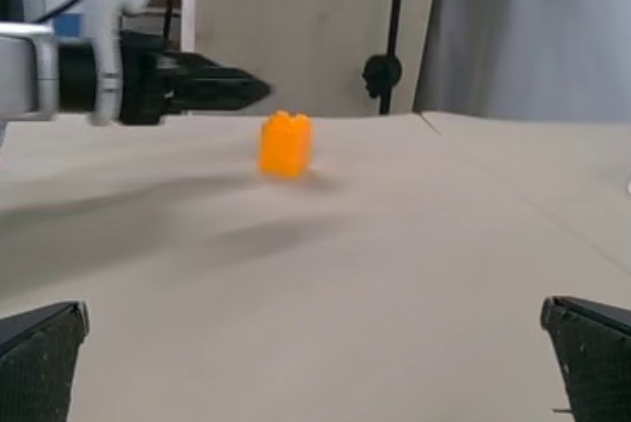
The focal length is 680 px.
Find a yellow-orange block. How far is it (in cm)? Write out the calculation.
Pixel: (287, 134)
Edge pixels: (285, 113), (285, 176)
Span in the image = 176 - 113 = 63 px
Real span ≈ 4.9 cm
Depth = focal length · real span / span in the image = 680 · 4.9 / 63 = 52.9 cm
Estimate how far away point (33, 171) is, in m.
0.49
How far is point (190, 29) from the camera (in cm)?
105.6
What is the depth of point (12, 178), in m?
0.48
